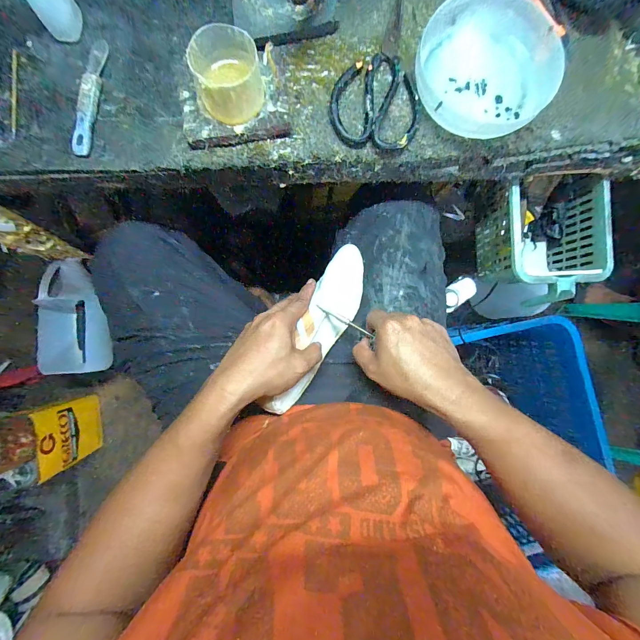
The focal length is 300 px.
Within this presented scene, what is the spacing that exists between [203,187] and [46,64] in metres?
0.212

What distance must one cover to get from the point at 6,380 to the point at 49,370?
77 millimetres

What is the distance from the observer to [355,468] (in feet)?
0.885

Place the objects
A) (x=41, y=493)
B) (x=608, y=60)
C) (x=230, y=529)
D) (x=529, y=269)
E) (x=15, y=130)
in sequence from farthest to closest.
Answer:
1. (x=41, y=493)
2. (x=529, y=269)
3. (x=608, y=60)
4. (x=15, y=130)
5. (x=230, y=529)

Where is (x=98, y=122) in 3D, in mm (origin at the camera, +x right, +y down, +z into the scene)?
(-246, -221, 339)

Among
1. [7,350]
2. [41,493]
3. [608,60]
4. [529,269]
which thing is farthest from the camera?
[41,493]

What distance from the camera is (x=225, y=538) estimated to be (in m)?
0.237

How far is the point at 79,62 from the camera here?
34.4 cm

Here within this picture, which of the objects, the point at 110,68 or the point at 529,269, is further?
the point at 529,269

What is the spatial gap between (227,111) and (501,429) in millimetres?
411

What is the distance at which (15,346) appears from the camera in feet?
2.168

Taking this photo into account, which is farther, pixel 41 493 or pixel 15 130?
pixel 41 493

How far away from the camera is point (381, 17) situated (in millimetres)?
354

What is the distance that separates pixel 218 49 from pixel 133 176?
162 mm

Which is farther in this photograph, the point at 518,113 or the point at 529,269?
the point at 529,269

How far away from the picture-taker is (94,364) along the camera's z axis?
2.708 feet

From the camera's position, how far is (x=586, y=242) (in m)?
0.472

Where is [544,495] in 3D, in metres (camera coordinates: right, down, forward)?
(0.203, 0.158, 0.275)

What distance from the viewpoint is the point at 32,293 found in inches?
26.65

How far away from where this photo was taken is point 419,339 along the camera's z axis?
0.322 m

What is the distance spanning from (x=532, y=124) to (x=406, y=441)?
39.6 centimetres

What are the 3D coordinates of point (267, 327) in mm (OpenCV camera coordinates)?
(-56, 8, 326)

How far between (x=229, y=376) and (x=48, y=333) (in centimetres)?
67.2
